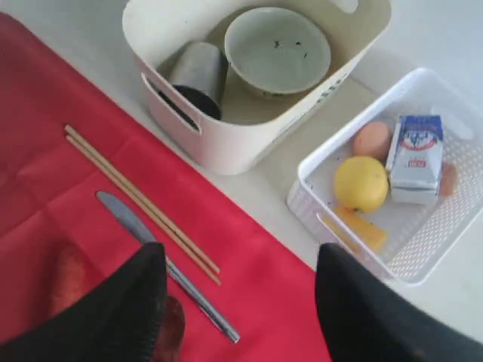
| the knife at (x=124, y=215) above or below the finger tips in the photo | above |
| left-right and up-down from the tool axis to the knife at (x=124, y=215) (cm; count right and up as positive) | [-12, -11] |
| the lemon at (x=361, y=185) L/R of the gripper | right |
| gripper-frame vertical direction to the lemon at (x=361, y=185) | down |
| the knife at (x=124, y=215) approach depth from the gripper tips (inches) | 10 |
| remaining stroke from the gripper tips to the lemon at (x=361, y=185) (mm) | 252 |
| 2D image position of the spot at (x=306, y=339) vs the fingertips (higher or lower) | lower |
